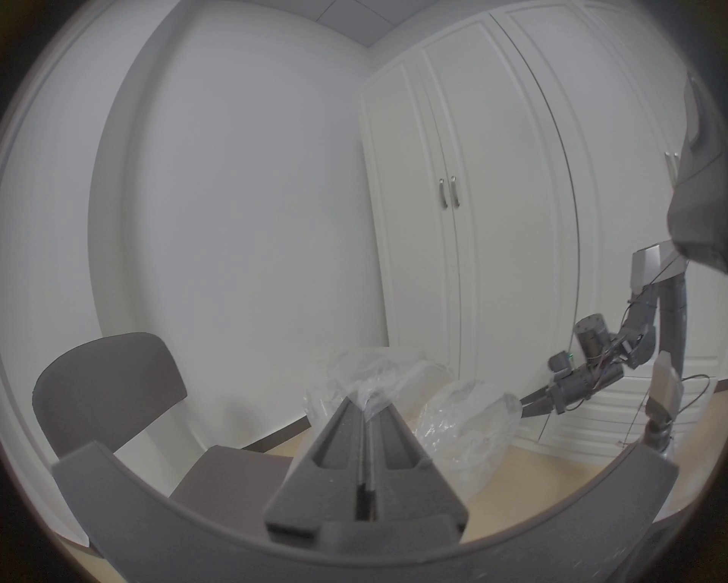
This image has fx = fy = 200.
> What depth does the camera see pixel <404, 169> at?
Approx. 72.8 cm
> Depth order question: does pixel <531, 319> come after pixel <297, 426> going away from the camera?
Nope
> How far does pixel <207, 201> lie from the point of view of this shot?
Approx. 59.9 cm
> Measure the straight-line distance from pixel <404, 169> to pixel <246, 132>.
Approx. 74.8 cm
